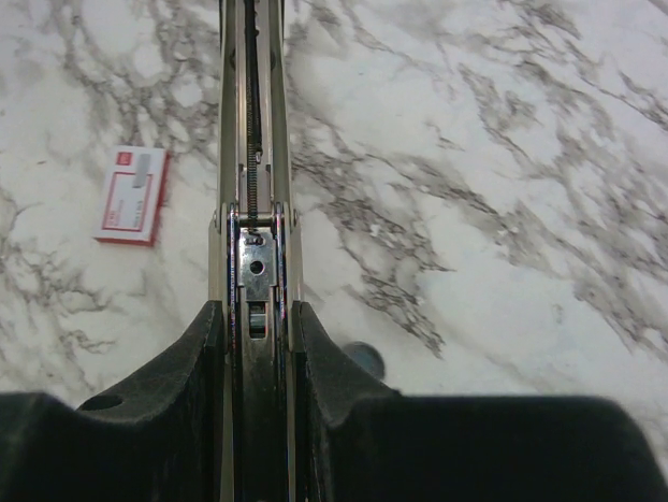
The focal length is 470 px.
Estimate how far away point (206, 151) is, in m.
0.335
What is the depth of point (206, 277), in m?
0.307
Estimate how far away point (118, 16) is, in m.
0.372
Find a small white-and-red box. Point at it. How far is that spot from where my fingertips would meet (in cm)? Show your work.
Where the fingertips would meet: pixel (263, 311), depth ≈ 14.9 cm
Small white-and-red box: pixel (135, 174), depth ≈ 31.9 cm
Forward = object depth − fingertip depth = 31.9 − 14.9 = 17.0 cm
Right of the fingertips ≈ -9.3 cm
Down from the fingertips ≈ -7.2 cm
Straight-line distance = √(forward² + right² + down²) = √(17.0² + (-9.3)² + (-7.2)²) = 20.7 cm
